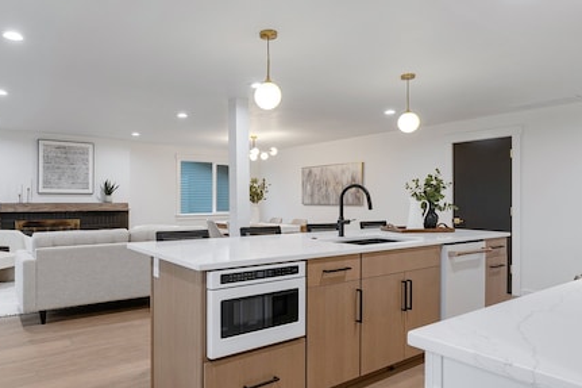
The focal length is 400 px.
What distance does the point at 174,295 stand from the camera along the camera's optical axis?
6.74 ft

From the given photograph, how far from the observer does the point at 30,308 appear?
3.50m

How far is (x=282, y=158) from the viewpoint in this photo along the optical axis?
9.33 m

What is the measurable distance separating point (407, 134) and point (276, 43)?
4.29 m

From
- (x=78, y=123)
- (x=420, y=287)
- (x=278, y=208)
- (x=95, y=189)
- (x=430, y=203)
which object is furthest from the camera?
(x=278, y=208)

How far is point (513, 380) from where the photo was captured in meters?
0.79

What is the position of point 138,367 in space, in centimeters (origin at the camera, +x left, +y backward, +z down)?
(110, -277, 125)

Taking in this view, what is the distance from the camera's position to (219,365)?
1.88 m

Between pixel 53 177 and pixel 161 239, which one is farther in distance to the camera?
pixel 53 177

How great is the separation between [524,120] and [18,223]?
7.63 m

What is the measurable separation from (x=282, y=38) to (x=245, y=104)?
1732 mm

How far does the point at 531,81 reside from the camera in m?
4.32

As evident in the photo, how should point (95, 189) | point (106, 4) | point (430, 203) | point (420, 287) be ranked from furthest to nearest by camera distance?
1. point (95, 189)
2. point (430, 203)
3. point (420, 287)
4. point (106, 4)

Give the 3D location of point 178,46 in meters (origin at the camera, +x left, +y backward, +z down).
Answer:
(0.87, -3.03, -1.13)

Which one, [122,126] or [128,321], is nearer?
[128,321]

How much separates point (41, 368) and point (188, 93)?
9.77 ft

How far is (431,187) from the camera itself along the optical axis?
145 inches

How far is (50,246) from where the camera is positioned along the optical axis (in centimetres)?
367

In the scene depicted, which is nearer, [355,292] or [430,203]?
[355,292]

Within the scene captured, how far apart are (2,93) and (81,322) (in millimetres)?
2682

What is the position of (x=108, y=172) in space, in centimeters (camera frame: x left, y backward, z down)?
(346, -728, -41)

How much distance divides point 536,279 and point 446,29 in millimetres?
3909

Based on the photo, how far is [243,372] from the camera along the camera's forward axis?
197 centimetres
